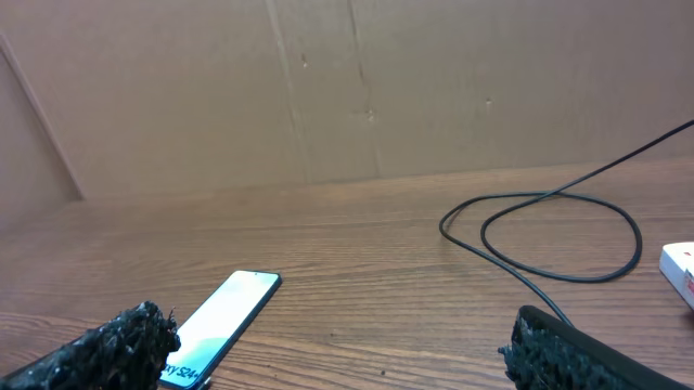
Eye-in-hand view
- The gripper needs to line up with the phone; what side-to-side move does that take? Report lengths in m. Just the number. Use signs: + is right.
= -0.135
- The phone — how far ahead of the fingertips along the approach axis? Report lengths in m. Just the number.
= 0.209
